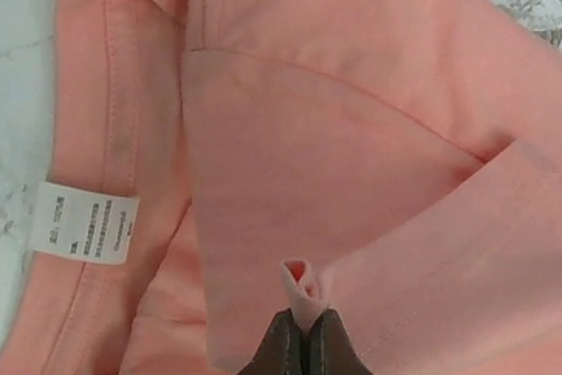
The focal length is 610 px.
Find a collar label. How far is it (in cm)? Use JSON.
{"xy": [85, 222], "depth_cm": 21.9}
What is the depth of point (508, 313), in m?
0.251
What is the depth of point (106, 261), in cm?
22.4
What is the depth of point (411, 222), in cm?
23.7
